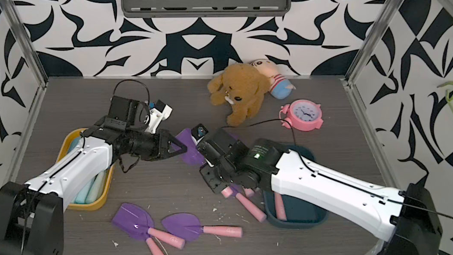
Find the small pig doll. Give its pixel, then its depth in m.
(281, 87), 1.119 m
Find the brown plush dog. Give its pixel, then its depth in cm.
(242, 87), 97.0 cm
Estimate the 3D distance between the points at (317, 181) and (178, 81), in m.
0.829
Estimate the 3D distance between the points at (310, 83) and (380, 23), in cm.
30.7
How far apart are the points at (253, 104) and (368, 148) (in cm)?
39.3
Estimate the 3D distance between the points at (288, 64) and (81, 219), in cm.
90.0
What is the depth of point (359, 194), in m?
0.475
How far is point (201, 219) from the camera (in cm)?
89.4
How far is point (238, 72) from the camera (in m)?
0.972
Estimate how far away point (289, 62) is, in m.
1.236
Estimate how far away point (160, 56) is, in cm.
120.4
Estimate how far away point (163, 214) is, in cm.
89.1
